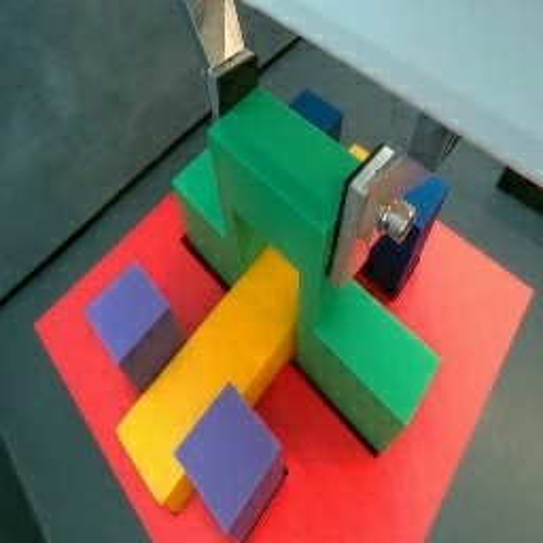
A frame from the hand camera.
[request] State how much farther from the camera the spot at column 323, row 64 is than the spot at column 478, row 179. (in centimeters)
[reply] 9 cm
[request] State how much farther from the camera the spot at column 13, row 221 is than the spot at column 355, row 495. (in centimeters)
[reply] 12 cm
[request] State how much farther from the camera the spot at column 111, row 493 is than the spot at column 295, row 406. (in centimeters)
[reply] 3 cm
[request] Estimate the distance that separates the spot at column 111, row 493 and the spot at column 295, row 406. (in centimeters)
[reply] 14 cm
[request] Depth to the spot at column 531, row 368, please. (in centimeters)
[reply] 24 cm
